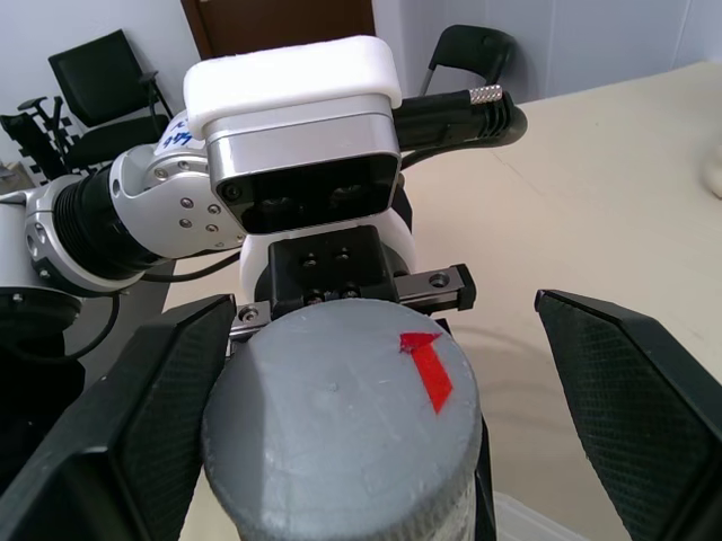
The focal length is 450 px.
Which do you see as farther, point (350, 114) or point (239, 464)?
point (350, 114)

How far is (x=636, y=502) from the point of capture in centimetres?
6.8

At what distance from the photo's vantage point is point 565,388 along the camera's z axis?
0.09 metres

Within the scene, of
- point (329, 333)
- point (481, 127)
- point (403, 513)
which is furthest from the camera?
point (481, 127)

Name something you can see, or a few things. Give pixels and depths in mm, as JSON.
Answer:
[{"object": "lid", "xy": [337, 433], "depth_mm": 70}]

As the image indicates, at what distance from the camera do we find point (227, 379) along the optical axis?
0.272 ft

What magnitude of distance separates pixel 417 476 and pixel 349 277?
6.5 cm

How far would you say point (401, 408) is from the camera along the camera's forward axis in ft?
0.23

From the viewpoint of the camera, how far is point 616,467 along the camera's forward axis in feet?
0.24

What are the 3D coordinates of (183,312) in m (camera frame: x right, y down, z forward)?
(-0.031, 0.008, 0.080)

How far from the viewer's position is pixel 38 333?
0.25 metres

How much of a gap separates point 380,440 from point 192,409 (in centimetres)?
3.2

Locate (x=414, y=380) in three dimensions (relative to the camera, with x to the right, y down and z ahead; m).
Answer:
(0.011, 0.019, 0.075)

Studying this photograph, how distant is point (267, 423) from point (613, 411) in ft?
0.19

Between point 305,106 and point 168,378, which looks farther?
point 305,106

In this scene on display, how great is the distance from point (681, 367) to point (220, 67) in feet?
0.33

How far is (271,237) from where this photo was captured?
13.6 cm

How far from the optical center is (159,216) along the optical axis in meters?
0.20
